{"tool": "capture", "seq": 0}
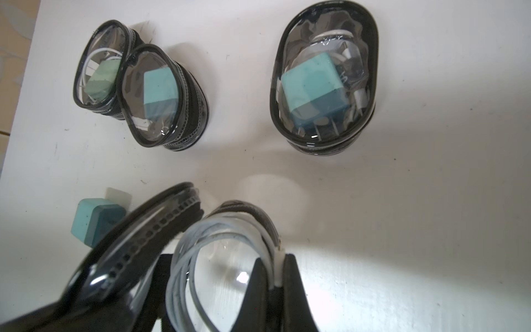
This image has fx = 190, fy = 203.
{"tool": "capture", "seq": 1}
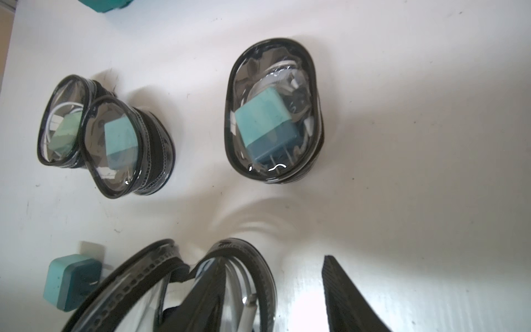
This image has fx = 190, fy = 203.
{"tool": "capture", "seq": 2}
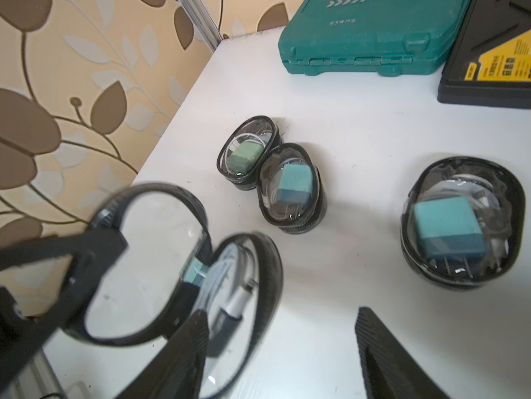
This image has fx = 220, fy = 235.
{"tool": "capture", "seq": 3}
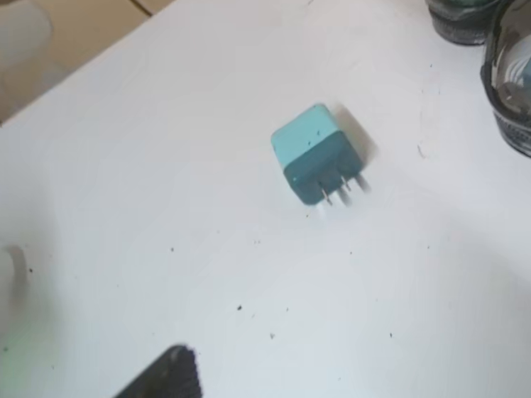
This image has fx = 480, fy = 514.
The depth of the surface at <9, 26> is 21.9 inches.
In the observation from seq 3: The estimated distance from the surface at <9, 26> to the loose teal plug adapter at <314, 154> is 16.5 inches.
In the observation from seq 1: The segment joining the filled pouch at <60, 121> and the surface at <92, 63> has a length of 4.4 inches.
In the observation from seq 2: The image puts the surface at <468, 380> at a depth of 6.1 inches.
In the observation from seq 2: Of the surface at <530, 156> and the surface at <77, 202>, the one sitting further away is the surface at <77, 202>.
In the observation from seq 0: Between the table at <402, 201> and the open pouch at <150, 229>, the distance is 6.6 inches.
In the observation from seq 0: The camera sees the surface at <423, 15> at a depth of 6.0 inches.
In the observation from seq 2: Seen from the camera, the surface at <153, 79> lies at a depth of 21.7 inches.
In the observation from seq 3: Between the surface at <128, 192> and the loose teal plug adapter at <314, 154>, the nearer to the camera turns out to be the loose teal plug adapter at <314, 154>.
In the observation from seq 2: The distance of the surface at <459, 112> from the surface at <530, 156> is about 3.0 inches.
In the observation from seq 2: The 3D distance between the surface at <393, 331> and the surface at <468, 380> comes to 2.0 inches.
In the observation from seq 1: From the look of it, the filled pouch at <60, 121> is 8.7 inches from the camera.
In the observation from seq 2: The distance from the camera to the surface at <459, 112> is 9.3 inches.
